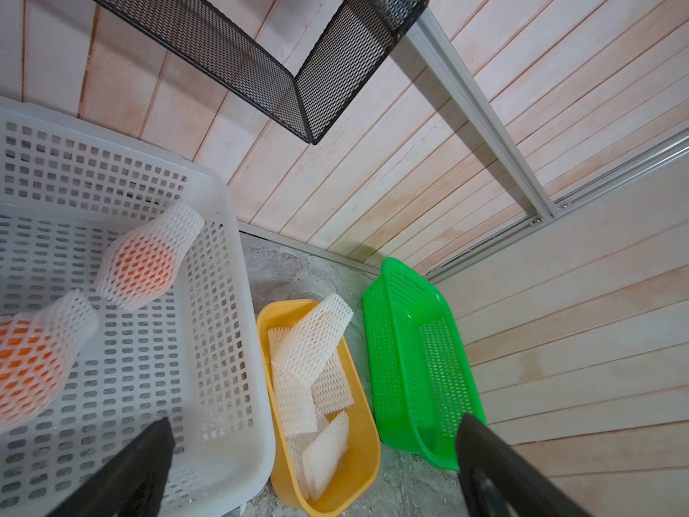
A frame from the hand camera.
lateral move to align with the yellow tub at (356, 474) - right by 5.8cm
Up/down to aim the gripper at the white basket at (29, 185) (camera frame) - up
the white basket along-axis offset from fingertips - 24.1cm
TCP lateral offset to the white basket - left by 29.5cm
the yellow tub ahead of fingertips along the approach axis - 16.2cm
